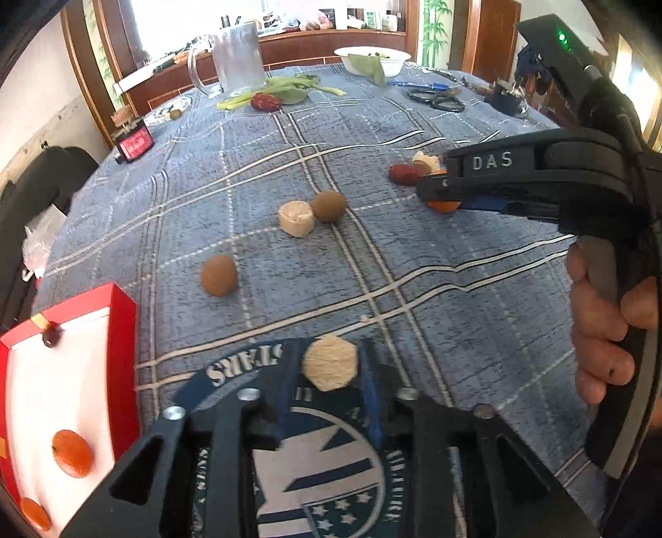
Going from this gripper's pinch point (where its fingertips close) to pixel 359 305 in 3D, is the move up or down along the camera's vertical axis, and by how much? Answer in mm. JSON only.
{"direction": "up", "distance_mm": 21}

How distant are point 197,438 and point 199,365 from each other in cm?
7.1

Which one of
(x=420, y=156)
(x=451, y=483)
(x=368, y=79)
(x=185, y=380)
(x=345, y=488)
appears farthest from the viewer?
(x=368, y=79)

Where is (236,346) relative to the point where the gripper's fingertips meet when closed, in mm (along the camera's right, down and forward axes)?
(-50, 2, 1)

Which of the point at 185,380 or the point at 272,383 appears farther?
the point at 185,380

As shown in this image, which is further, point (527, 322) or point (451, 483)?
point (527, 322)

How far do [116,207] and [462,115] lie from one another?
1.505 feet

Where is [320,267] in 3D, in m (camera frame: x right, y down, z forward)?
(-0.005, -0.008, 0.155)

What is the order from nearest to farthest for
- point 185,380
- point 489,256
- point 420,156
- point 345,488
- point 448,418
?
point 448,418
point 345,488
point 185,380
point 489,256
point 420,156

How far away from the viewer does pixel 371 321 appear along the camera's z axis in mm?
135

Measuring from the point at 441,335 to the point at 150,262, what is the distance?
0.210 metres

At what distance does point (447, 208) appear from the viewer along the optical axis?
0.547ft

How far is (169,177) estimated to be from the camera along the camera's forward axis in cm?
22.6

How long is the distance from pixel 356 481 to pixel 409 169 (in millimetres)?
214

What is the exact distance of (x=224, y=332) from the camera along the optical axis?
5.35 inches

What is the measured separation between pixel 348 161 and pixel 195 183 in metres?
0.147

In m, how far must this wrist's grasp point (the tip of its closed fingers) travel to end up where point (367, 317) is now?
0.026

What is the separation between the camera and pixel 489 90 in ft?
1.081

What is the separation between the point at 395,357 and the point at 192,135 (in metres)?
0.367

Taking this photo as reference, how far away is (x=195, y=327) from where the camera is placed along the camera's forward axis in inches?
5.41

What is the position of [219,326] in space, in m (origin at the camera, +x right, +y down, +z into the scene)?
(-0.064, 0.027, 0.138)

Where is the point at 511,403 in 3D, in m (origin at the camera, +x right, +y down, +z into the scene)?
(0.101, 0.068, 0.102)

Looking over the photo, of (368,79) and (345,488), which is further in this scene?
(368,79)

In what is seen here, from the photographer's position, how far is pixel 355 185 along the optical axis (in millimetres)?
192

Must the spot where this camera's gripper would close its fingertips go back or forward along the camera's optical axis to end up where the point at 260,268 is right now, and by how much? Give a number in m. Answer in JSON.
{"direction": "forward", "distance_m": 0.026}

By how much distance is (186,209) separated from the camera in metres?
0.194

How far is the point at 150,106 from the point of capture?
2.365ft
